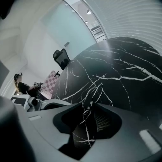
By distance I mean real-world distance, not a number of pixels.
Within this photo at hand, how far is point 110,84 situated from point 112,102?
5.6cm

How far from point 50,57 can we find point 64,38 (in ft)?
3.01

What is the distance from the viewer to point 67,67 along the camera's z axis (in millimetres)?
581

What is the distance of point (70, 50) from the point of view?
1.53 meters

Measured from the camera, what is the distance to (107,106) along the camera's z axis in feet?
0.24

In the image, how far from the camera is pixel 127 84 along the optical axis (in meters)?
0.10

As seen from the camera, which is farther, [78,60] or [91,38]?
[91,38]

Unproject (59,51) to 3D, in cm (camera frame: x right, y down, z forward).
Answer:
(-69.2, -89.0, 129.0)

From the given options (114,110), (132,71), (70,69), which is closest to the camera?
(114,110)

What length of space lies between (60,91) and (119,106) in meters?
0.35

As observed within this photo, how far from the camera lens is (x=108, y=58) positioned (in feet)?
0.67

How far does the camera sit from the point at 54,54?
1347 millimetres

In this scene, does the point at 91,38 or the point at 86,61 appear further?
the point at 91,38

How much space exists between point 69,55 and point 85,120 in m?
1.91

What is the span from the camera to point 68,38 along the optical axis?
1230mm

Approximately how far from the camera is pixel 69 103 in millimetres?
145

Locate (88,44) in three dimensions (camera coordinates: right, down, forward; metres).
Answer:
(0.225, -1.268, 1.370)
